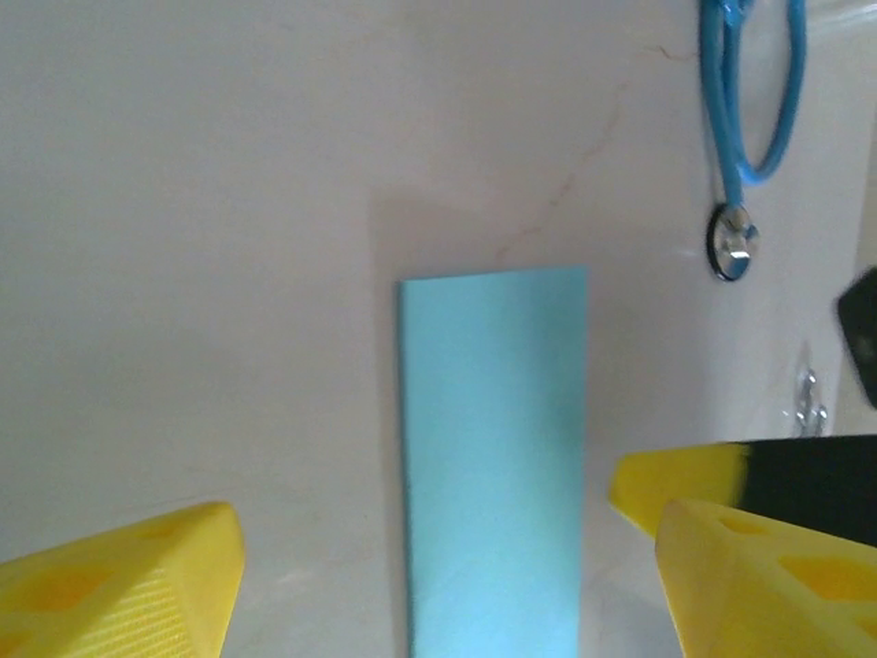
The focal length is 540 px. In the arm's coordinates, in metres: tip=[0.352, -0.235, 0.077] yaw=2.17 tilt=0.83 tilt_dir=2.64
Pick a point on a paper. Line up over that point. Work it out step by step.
Paper: at (493, 453)
Where the gripper would land: (283, 450)
Gap right in the picture ≈ 0.079 m
Gap up in the picture ≈ -0.020 m
Picture right, in the arm's axes = (cos(yaw), sin(yaw)) = (cos(2.17), sin(2.17)) = (-0.564, 0.826)
Picture up, in the arm's axes = (-sin(yaw), cos(yaw)) = (-0.826, -0.564)
Move = gap right × picture right + gap up × picture up = 0.079 × (-0.564, 0.826) + (-0.020) × (-0.826, -0.564) = (-0.028, 0.077) m
Target = tip + move = (0.352, -0.235) + (-0.028, 0.077) = (0.324, -0.158) m
Length of the move = √((-0.028)² + 0.077²) = 0.082 m
Lined up before the move (within 0.02 m)? 0.082 ≥ 0.02, so no
